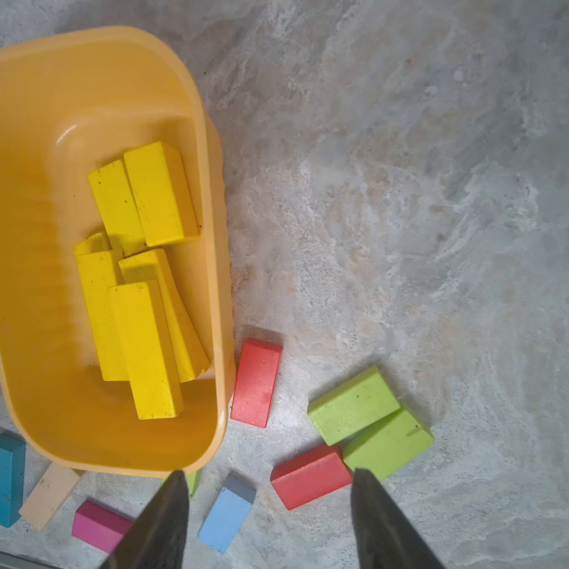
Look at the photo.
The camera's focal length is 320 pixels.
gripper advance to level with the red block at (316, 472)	0.102 m
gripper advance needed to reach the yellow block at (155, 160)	0.156 m
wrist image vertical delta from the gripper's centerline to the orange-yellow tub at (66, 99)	0.103 m up
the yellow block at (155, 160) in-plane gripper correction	0.077 m to the left, 0.069 m up
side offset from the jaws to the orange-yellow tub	0.141 m to the left
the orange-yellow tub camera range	0.215 m
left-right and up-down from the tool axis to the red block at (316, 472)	0.033 m to the right, 0.136 m down
